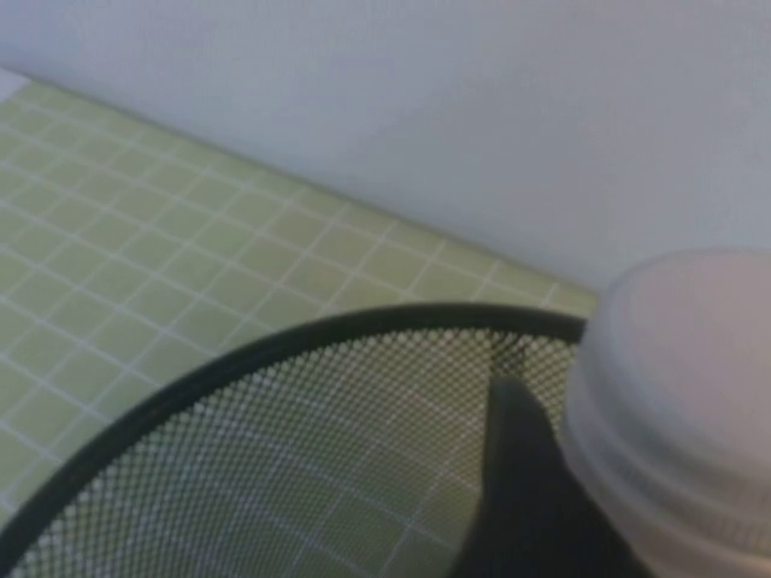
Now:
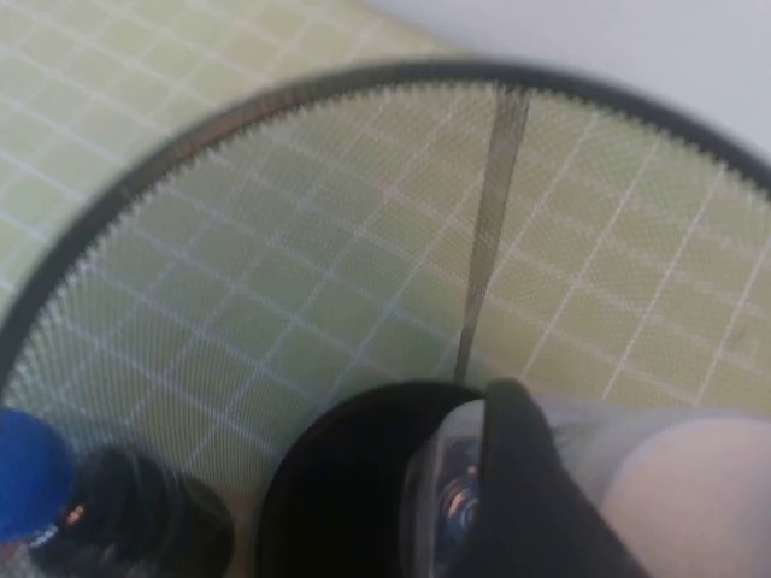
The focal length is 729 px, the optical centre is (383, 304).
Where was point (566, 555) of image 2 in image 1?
on the gripper
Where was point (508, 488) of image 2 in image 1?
on the gripper
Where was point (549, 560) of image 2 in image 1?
on the gripper
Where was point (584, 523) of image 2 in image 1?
on the gripper
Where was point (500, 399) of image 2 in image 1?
on the gripper
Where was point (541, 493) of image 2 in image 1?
on the gripper
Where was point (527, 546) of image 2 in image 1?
on the gripper
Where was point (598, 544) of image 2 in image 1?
on the gripper
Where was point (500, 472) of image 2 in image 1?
on the gripper
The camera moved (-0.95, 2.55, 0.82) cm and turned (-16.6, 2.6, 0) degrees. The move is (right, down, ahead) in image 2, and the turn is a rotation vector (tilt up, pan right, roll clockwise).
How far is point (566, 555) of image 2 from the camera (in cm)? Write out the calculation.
Match in image 1: it moves with the camera, so can't triangulate
Estimated depth ~ 7.0 cm
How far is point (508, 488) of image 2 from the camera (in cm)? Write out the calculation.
Match in image 1: it moves with the camera, so can't triangulate
Estimated depth ~ 8.3 cm
